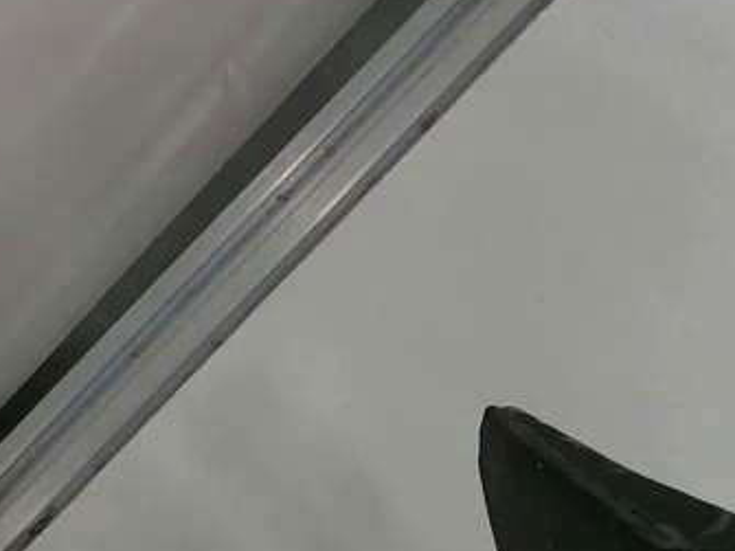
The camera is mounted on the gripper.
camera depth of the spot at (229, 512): 10.0 in
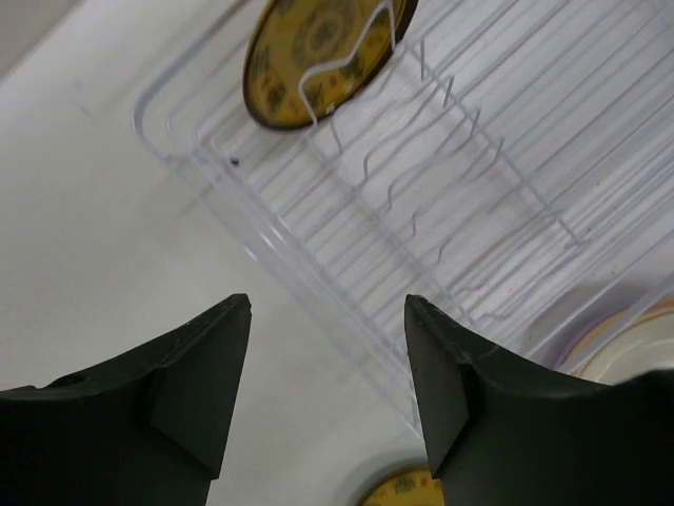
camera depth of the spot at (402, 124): 13.9 in
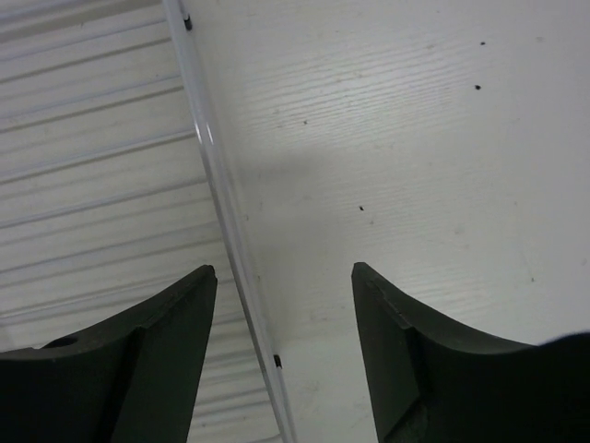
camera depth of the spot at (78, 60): 8.8 in
